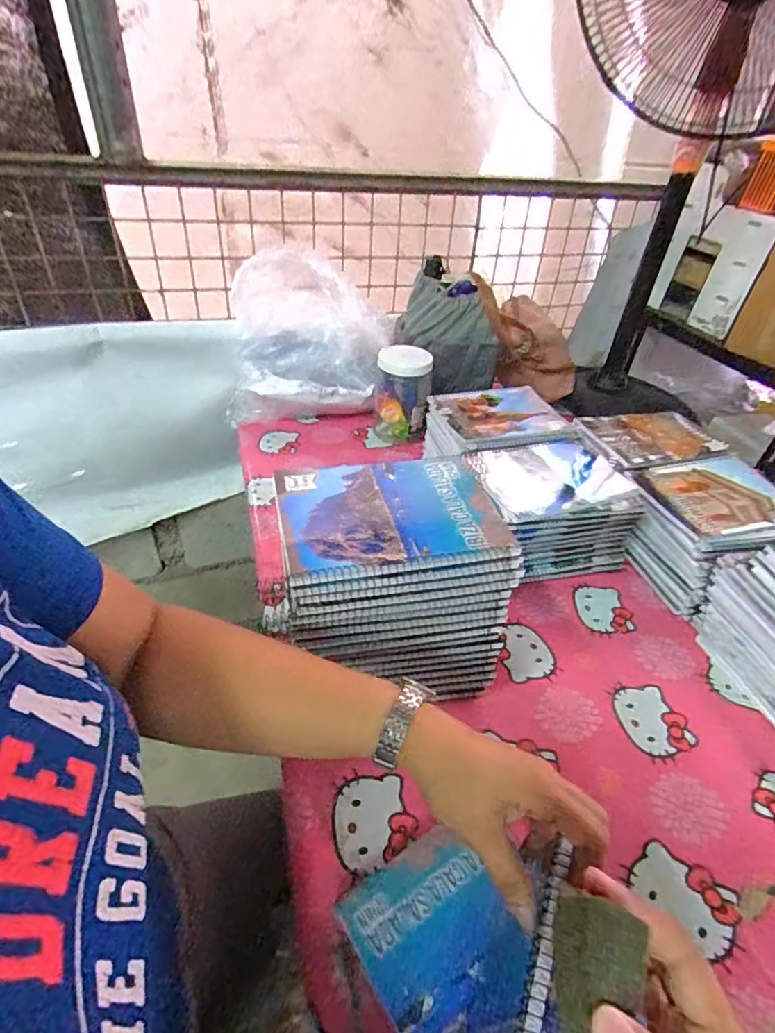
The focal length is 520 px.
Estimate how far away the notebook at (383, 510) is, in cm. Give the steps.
Endpoints: (281, 528), (497, 509)
Physical size ≈ 20.1 cm
Size in the image = √((497 - 281)² + (528 - 509)²) = 217 px
Distance = focal length · physical size / size in the image = 520 · 20.1 / 217 = 48.2 cm
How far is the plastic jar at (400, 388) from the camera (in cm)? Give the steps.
Endpoints: (406, 344), (400, 442)
Physical size ≈ 18.0 cm
Size in the image = √((406 - 400)² + (442 - 344)²) = 98 px
Distance = focal length · physical size / size in the image = 520 · 18.0 / 98 = 95.5 cm
